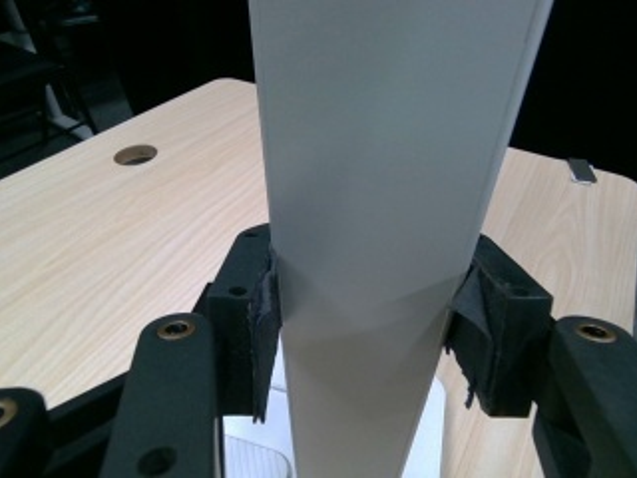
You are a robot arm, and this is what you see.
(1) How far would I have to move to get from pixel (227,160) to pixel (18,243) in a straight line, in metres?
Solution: It comes to 0.219 m.
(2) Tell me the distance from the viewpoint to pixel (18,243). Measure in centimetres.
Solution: Roughly 38.9 cm from the viewpoint.
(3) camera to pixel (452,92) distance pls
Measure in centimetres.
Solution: It's about 6.4 cm away.
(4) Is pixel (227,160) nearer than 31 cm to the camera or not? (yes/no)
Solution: no
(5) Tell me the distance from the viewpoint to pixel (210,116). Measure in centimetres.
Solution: It's 58.7 cm away.
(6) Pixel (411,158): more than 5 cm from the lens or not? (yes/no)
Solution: yes
